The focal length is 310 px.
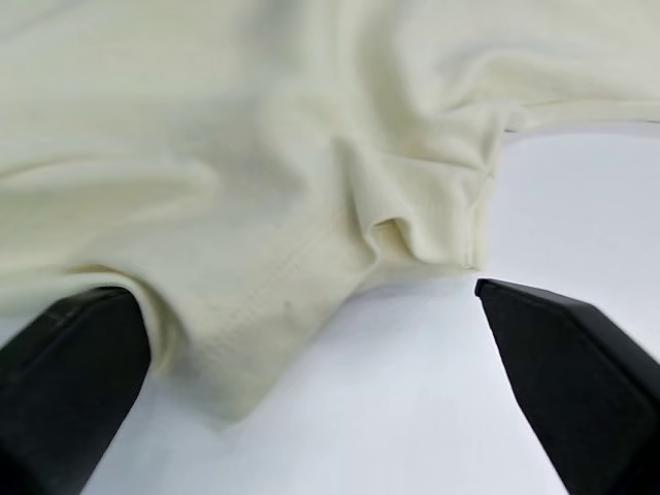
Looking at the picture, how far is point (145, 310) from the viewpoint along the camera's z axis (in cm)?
7.8

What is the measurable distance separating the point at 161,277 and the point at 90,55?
8.8 cm

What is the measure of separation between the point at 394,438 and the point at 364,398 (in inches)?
0.77

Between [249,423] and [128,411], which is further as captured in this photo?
[249,423]

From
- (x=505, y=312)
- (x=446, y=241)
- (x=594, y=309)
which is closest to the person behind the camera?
(x=594, y=309)

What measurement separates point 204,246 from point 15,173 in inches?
2.25

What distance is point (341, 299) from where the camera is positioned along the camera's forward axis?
10.0 cm

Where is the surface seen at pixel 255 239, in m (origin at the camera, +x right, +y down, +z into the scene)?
(-0.022, -0.007, 0.091)

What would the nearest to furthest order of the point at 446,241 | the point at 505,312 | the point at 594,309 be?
the point at 594,309 < the point at 505,312 < the point at 446,241

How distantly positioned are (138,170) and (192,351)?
0.056 metres

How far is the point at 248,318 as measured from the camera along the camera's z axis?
3.42 inches

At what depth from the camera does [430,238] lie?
108 millimetres

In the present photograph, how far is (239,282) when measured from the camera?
8.7 centimetres

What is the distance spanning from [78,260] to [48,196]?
0.78 inches

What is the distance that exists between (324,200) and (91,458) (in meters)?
0.087

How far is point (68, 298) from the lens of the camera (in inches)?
2.71

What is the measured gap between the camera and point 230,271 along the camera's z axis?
0.286 ft

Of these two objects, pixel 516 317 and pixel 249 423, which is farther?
pixel 249 423

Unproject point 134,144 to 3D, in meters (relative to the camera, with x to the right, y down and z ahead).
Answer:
(-0.061, -0.038, 0.098)

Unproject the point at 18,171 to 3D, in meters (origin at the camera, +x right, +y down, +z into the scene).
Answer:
(-0.088, -0.026, 0.088)

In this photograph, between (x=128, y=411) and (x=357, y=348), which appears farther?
(x=357, y=348)

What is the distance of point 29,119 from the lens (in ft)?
0.308

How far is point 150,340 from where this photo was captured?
78 millimetres
